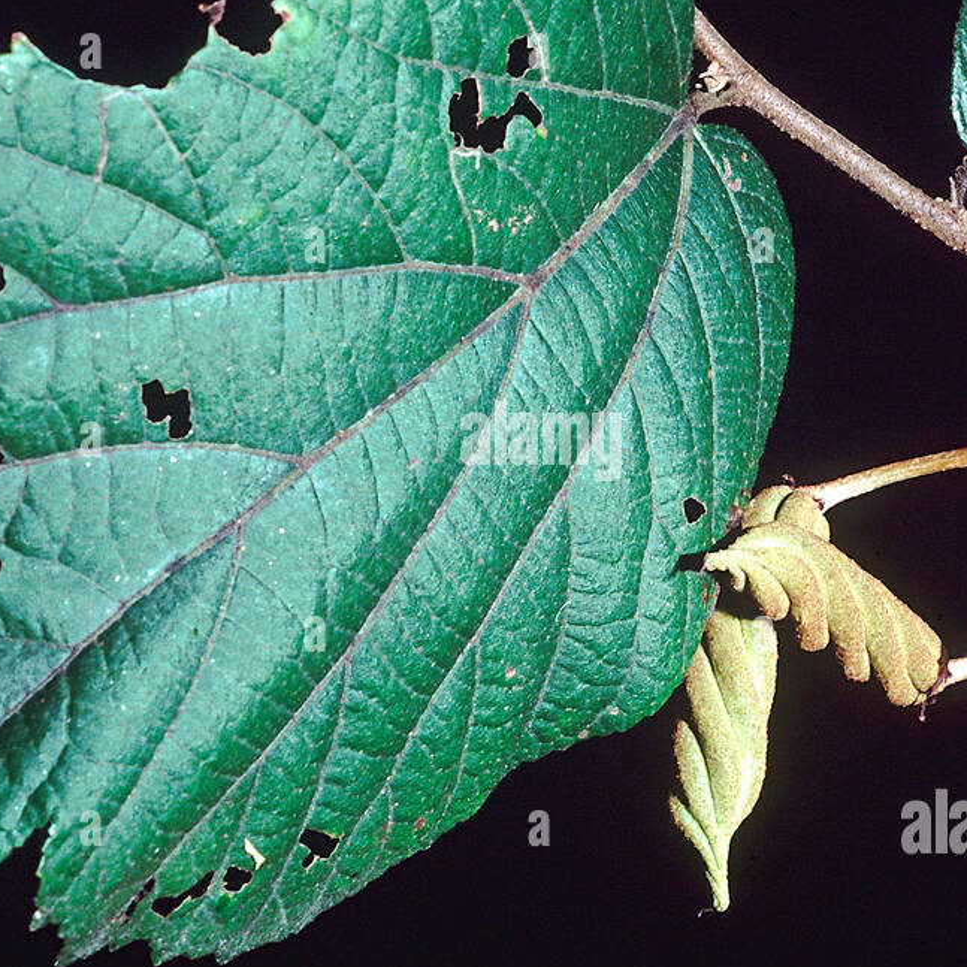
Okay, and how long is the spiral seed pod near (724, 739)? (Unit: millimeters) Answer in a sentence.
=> Measured along its longest side, the spiral seed pod near (724, 739) is about 31 mm.
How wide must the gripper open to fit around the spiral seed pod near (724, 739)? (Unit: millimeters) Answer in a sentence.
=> For the spiral seed pod near (724, 739), the width is 10 mm.
